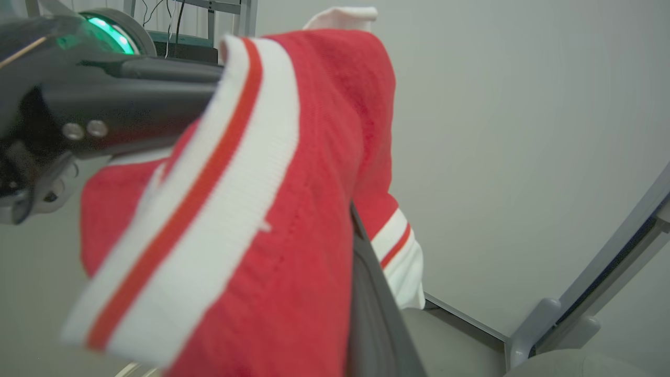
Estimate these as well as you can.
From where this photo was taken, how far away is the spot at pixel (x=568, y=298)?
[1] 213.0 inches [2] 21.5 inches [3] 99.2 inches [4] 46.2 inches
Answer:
2
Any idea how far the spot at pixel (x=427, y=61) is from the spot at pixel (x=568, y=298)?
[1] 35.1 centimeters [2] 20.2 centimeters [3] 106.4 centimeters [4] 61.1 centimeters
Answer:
4
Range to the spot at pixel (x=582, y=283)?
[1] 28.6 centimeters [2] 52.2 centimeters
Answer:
2
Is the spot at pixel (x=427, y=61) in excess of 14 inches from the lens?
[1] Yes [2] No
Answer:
1
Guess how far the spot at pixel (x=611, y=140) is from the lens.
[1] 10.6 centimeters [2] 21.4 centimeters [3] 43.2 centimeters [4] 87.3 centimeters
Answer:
3
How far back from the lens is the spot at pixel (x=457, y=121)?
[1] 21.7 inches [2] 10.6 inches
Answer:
1
